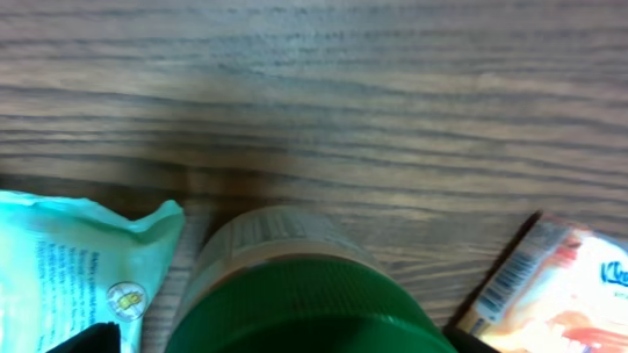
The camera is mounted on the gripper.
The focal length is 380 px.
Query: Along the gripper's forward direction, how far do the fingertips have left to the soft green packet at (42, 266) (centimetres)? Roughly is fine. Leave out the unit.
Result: 2
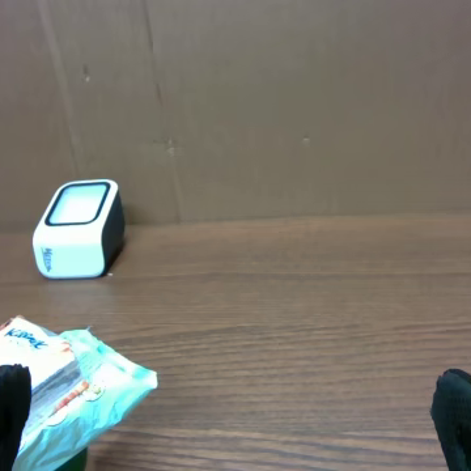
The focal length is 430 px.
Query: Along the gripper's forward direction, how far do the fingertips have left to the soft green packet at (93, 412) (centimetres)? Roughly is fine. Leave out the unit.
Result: 7
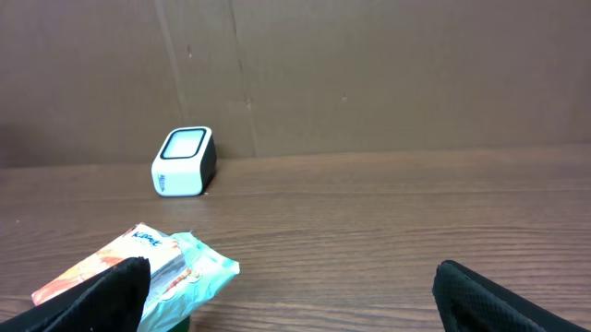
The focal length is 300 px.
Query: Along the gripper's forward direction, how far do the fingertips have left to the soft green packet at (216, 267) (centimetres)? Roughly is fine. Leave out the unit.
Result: 9
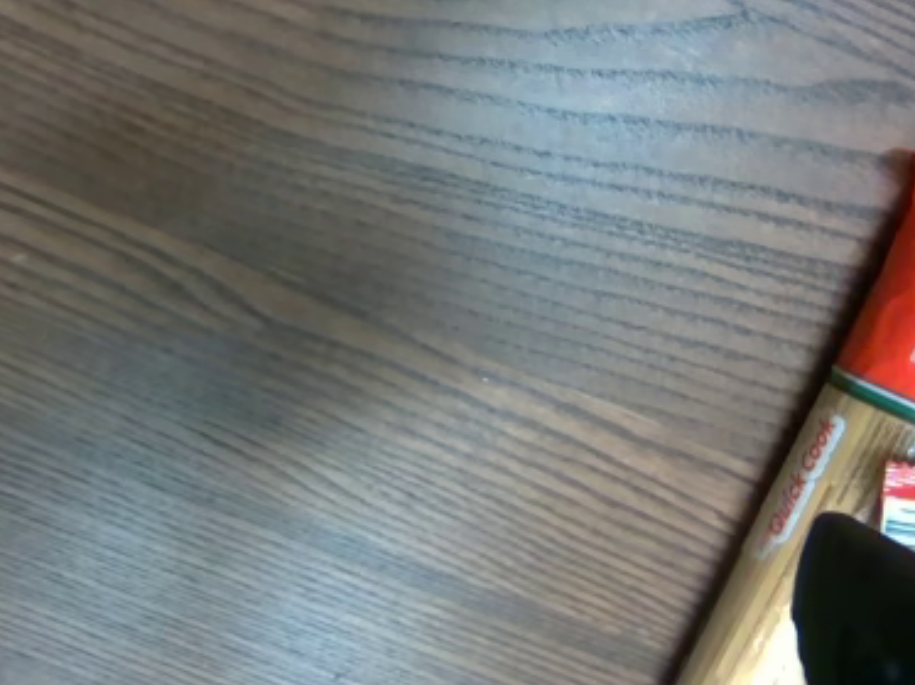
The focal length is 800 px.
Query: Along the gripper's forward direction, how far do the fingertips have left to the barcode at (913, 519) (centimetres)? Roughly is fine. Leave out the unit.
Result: 9
